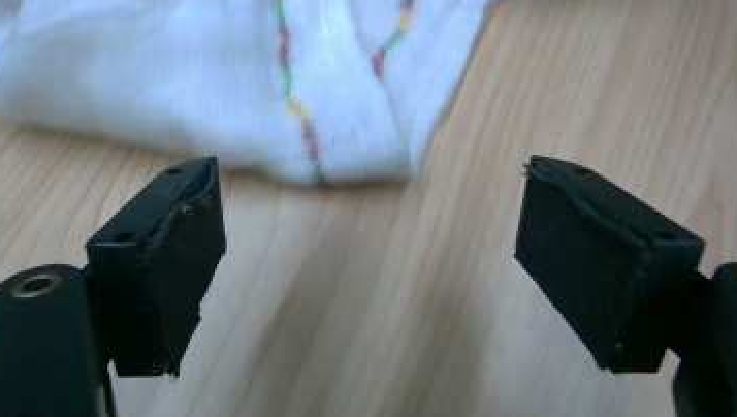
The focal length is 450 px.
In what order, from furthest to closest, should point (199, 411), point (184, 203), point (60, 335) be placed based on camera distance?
point (199, 411) > point (184, 203) > point (60, 335)

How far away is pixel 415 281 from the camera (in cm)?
12.6

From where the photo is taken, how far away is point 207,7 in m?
0.138

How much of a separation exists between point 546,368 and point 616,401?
0.69 inches

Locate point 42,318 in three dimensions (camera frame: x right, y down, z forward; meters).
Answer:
(-0.045, 0.015, 0.059)

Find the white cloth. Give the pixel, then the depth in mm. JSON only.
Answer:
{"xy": [215, 65], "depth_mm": 138}

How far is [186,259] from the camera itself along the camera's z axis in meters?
0.081

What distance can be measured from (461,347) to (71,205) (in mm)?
124

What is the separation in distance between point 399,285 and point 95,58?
0.373 ft

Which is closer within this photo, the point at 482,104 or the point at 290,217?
the point at 290,217

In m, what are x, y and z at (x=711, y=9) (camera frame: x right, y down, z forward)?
(0.131, -0.076, 0.176)

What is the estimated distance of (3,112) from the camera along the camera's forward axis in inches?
5.50

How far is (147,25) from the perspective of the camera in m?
0.132

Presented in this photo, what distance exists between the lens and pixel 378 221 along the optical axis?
5.26 inches

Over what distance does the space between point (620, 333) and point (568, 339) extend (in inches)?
1.79

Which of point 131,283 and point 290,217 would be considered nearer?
point 131,283

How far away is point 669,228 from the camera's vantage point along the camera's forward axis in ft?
0.244

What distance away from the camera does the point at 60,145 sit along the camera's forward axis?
0.144 m
